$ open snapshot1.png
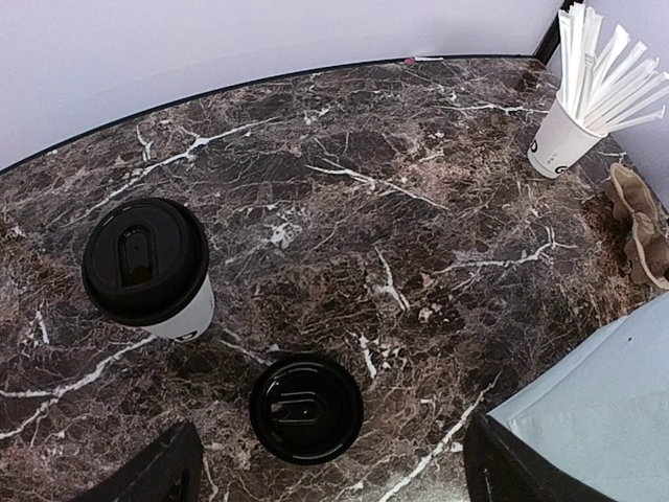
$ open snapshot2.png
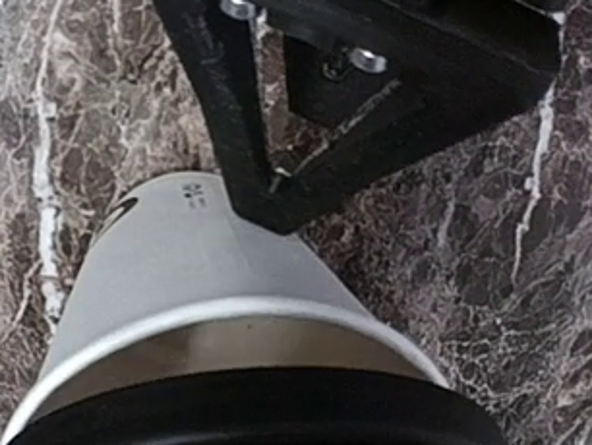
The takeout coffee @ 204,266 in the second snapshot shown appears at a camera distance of 12 cm.
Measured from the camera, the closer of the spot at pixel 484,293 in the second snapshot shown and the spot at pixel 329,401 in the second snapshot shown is the spot at pixel 329,401 in the second snapshot shown.
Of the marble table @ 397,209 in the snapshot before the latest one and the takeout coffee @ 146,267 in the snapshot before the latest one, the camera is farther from the marble table.
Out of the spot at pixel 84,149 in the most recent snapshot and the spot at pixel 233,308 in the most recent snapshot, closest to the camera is the spot at pixel 233,308 in the most recent snapshot.
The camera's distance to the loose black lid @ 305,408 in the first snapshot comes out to 27 cm.
